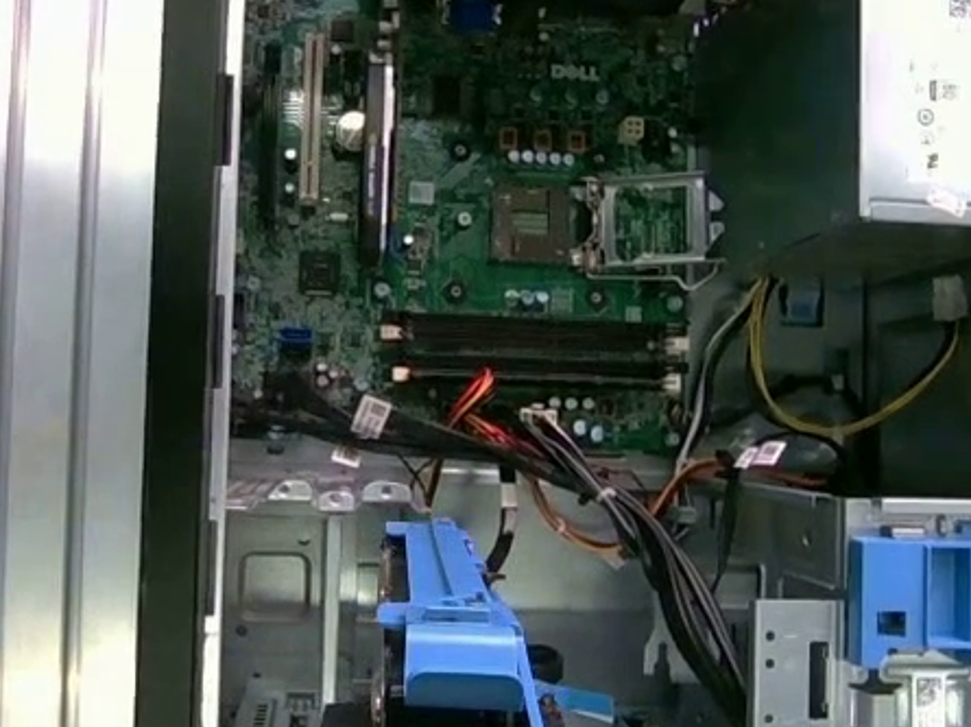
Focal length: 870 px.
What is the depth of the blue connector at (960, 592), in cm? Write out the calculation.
Physical size ≈ 4.7 cm
Edge pixels: (960, 531), (960, 660)
Size in the image = 660 − 531 = 129 px
Distance = focal length × physical size ÷ size in the image = 870 × 4.7 ÷ 129 = 31.7 cm
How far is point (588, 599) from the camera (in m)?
0.471
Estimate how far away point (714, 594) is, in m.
0.408
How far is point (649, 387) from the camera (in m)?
0.453
